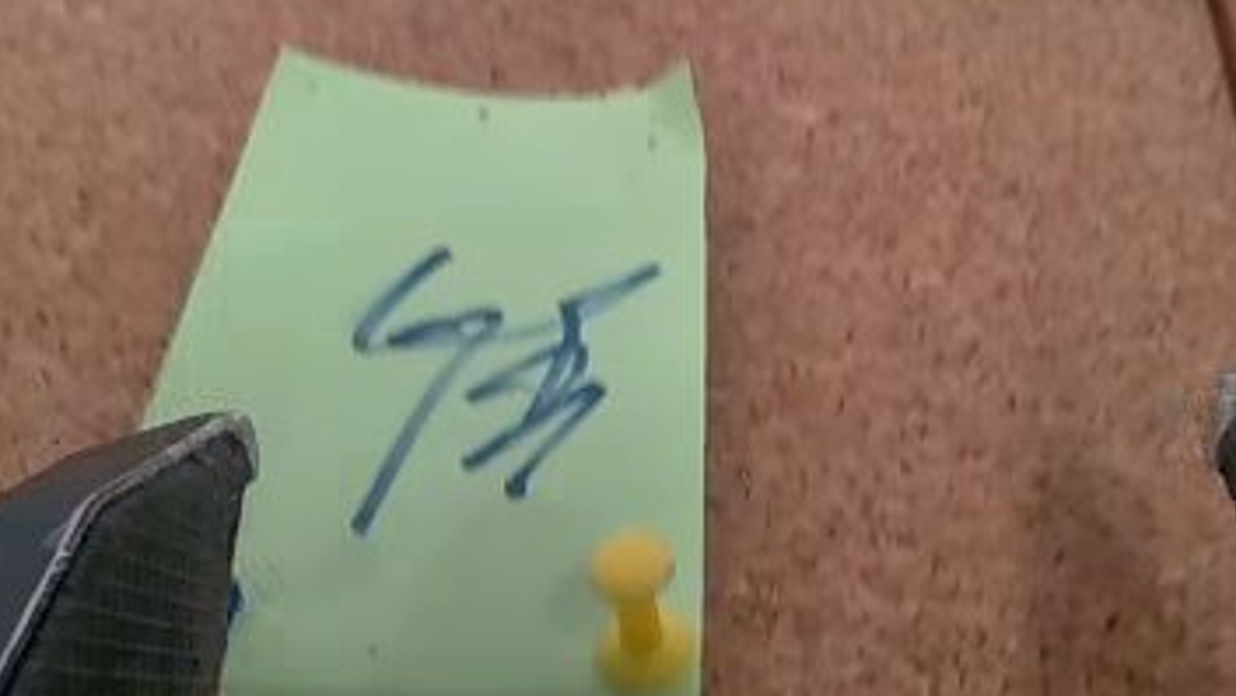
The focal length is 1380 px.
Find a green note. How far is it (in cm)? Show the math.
Position in the image: (460, 389)
Endpoints: (156, 395), (705, 404)
Span in the image = √((705 − 156)² + (404 − 395)²) = 549 px
Real span ≈ 5.4 cm
Distance from the camera = focal length × real span / span in the image = 1380 × 5.4 / 549 = 13.6 cm
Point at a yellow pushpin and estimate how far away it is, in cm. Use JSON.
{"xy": [639, 613], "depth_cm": 11.1}
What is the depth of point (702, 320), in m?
0.139
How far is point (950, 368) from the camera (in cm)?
13.6
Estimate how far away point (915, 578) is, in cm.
12.1
